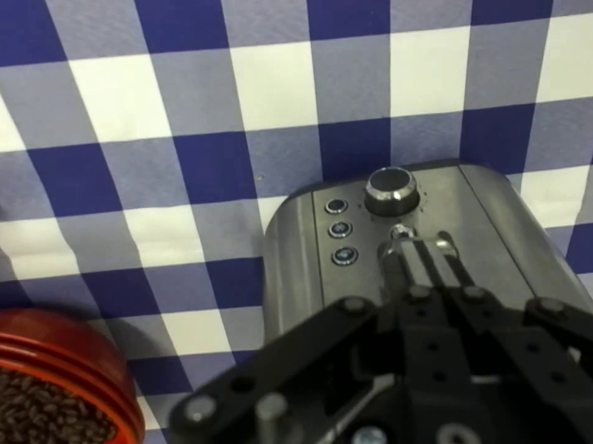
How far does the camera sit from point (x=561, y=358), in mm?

90 mm

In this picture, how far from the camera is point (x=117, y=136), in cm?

25.6 cm

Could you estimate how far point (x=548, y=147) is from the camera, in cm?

25.1 cm

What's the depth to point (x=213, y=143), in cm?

25.7 cm

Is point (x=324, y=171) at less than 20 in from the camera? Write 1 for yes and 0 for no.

1

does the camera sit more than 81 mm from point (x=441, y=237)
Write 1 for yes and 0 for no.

1

